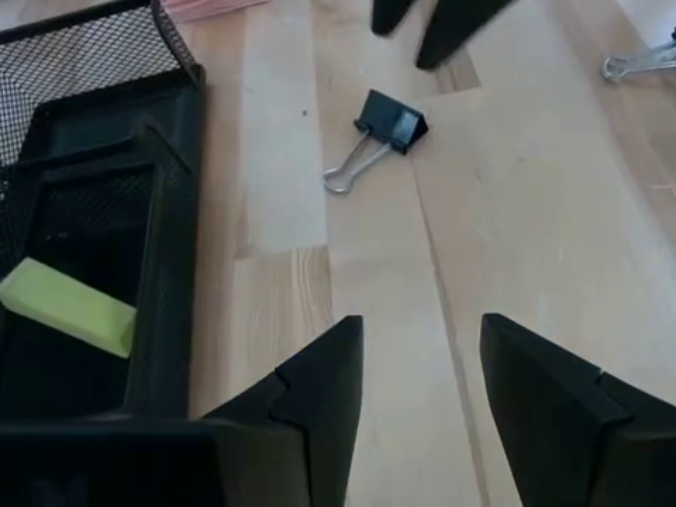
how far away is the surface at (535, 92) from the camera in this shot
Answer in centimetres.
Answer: 22.6 centimetres.
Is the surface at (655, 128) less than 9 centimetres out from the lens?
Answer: No.
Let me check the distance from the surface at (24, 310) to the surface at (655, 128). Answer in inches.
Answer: 10.8 inches.
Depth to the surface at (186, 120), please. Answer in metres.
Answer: 0.263 metres.
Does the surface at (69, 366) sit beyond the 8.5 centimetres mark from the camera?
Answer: Yes.
